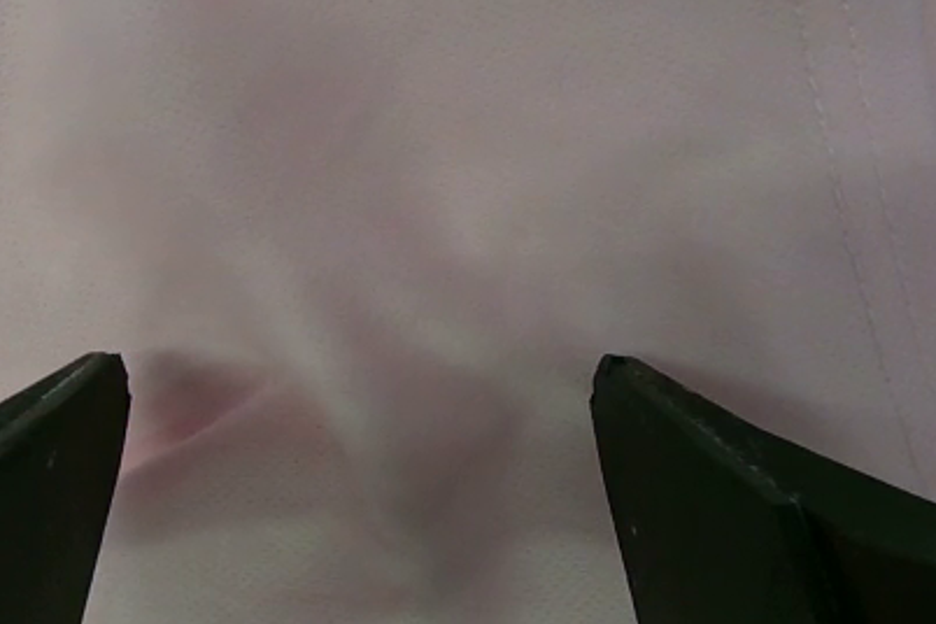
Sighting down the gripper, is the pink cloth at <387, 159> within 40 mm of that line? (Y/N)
Y
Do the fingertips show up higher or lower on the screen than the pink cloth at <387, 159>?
lower
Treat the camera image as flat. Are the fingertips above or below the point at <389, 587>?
above
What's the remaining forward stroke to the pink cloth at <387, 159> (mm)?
29 mm
